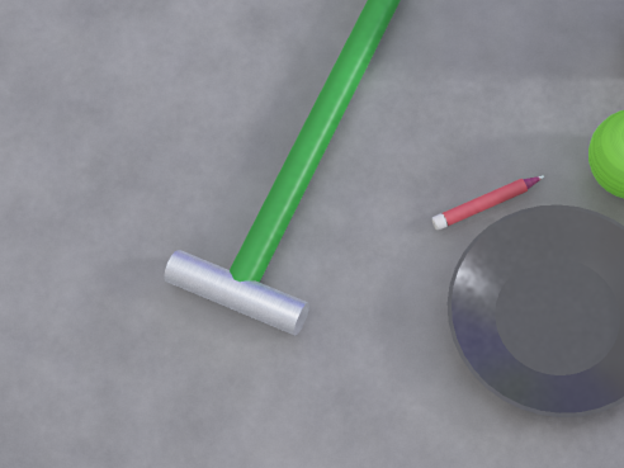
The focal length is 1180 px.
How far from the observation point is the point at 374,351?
0.882 metres

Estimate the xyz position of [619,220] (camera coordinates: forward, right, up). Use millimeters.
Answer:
(901, 235, 11)

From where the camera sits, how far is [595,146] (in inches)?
34.48

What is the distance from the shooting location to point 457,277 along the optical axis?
2.865 ft

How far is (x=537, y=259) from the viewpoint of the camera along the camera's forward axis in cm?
89.2

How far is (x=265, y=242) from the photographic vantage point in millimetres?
899

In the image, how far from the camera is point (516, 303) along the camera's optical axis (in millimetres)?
881

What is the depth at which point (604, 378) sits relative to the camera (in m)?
0.846

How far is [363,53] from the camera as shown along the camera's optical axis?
0.953 m

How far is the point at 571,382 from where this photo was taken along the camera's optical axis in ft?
2.791

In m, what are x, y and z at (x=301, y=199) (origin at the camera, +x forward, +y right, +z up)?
(0.936, -0.009, 0.027)
